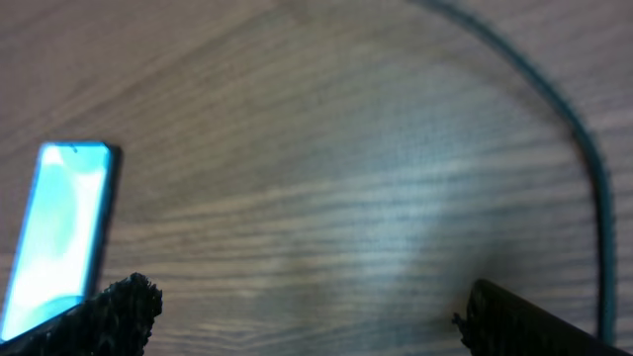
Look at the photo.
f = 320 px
How deep is the phone at pixel (x=57, y=253) relative to the fingertips, in the gripper's pointing direction? -> The phone at pixel (x=57, y=253): 10.3cm.
In the left-right direction, how far is the phone at pixel (x=57, y=253) from the fingers? -> 17.5cm to the left, roughly.
